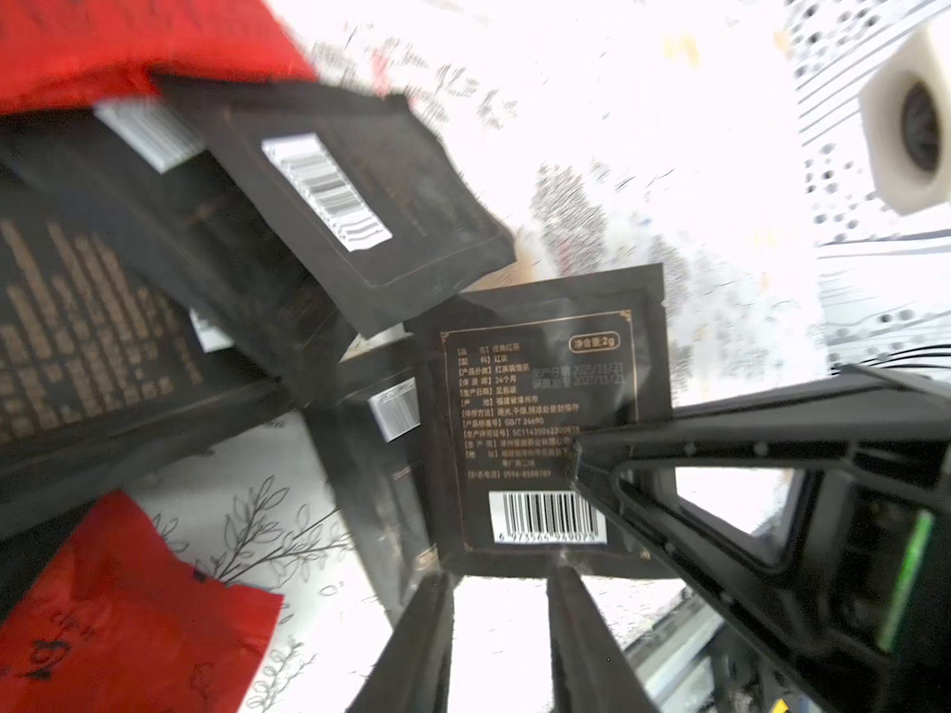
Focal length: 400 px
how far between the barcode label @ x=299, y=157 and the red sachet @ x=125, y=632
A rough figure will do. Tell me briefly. The red sachet @ x=125, y=632 lies at a distance from the barcode label @ x=299, y=157 of about 11 cm.
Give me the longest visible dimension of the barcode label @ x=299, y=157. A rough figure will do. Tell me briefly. Tip to tip, the barcode label @ x=299, y=157 measures about 4 cm.
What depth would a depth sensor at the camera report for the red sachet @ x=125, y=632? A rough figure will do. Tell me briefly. The camera sees the red sachet @ x=125, y=632 at a depth of 9 cm.
